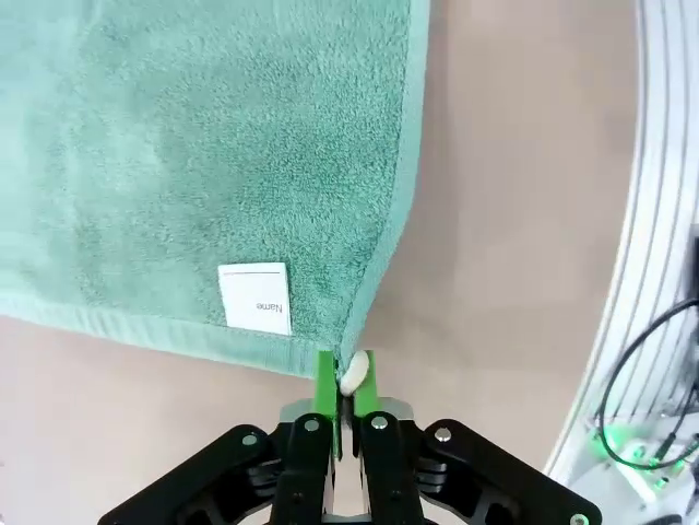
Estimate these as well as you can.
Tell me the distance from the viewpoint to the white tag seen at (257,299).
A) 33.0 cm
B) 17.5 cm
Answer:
B) 17.5 cm
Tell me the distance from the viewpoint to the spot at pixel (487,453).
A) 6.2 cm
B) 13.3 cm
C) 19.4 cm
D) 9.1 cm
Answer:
D) 9.1 cm
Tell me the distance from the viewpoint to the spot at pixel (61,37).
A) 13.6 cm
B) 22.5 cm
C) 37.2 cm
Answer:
A) 13.6 cm
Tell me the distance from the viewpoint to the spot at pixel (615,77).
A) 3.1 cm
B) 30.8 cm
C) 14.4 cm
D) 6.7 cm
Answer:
C) 14.4 cm
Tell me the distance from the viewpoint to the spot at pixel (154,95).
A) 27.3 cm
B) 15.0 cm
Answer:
B) 15.0 cm
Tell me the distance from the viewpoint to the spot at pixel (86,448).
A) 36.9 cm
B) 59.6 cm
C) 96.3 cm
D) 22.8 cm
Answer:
D) 22.8 cm
